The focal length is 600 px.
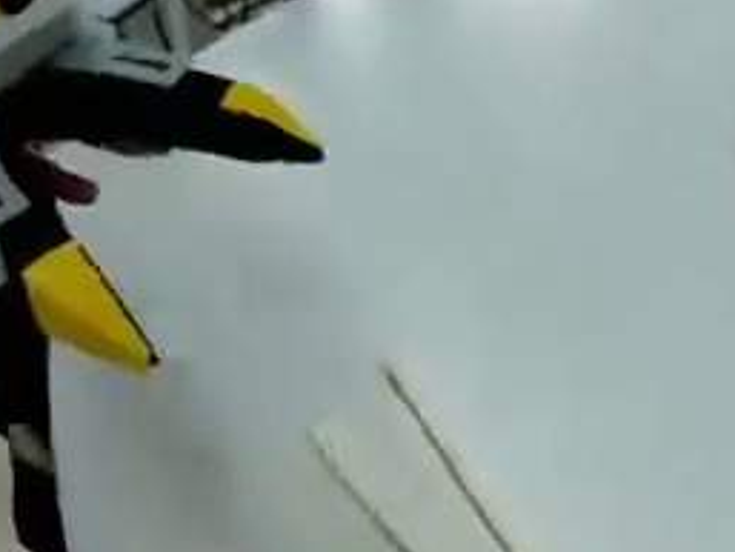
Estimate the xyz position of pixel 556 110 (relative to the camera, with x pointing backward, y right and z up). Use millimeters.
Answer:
(-350, 111, 104)

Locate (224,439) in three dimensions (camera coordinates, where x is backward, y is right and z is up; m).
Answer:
(-0.269, -0.068, -0.073)

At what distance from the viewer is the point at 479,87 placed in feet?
1.307

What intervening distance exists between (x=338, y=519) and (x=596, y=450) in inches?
3.97

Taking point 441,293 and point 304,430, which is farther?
point 441,293

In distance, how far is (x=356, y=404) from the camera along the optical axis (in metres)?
0.253

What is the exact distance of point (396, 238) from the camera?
0.316 m

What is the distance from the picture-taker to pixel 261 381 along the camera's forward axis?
28.4 cm

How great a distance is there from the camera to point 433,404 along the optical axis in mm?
238

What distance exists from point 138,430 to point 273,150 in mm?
162

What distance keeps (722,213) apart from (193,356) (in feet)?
0.912

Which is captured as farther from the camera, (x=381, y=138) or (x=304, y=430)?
(x=381, y=138)

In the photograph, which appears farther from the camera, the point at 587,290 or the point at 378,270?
the point at 378,270

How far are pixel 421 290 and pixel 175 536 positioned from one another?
0.528 ft

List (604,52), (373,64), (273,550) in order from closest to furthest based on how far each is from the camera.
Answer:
(273,550) < (604,52) < (373,64)

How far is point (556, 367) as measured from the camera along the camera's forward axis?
22.7 centimetres

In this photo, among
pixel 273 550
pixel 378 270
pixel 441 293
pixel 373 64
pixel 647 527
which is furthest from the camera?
pixel 373 64

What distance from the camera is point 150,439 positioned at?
0.289 metres

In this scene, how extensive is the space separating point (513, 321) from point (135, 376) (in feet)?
0.699

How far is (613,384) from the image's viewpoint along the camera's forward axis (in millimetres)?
212

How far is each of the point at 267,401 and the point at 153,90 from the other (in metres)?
0.145

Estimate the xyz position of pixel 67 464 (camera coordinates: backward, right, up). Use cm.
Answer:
(-30.3, -17.6, -9.8)

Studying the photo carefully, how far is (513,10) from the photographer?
480 mm
